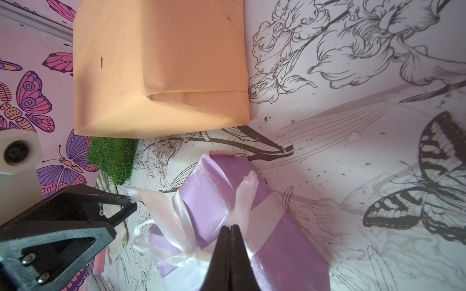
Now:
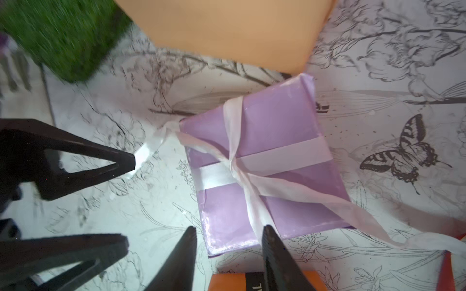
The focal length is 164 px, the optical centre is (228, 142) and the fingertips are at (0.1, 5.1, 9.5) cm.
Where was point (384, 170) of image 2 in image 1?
[409, 224]
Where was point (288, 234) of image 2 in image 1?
out of view
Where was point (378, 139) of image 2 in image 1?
[380, 173]
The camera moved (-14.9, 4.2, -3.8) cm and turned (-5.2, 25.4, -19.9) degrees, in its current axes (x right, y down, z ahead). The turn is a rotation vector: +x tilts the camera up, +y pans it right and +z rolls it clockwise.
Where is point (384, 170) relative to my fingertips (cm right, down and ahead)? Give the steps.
Match in image 1: (409, 224)
Lens distortion: small
With the camera's turn undone = (409, 224) rotated by (5.2, -25.4, 19.9) degrees = (270, 219)
Disparity in x = 270 − 384 = -114 px
Pixels from centre = 270 − 228 = 42 px
Depth = (focal length × move right − pixels from centre × move ahead) / disparity = (164 × (-14.9) − 42 × (-3.8)) / (-114) = (-2443.6 − (-159.6)) / (-114) = -2284 / (-114) = 20.0 cm
Right of the camera ≈ 19.1 cm
Down from the camera ≈ 3.2 cm
Offset = (right, down, depth) − fingertips = (19.1, 3.2, 20.0) − (0.1, 5.1, 9.5) = (19.0, -1.9, 10.5) cm
Would closing now pinch that exact spot? no
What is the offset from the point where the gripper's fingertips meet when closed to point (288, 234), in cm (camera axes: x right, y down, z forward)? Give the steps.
Match in image 1: out of view, so can't triangulate
Estimated depth ≈ 14.5 cm
Right of the camera ≈ 5.3 cm
Down from the camera ≈ 7.6 cm
Offset = (right, down, depth) − fingertips = (5.3, 7.6, 14.5) − (0.1, 5.1, 9.5) = (5.2, 2.5, 5.0) cm
Would closing now pinch that exact spot? no
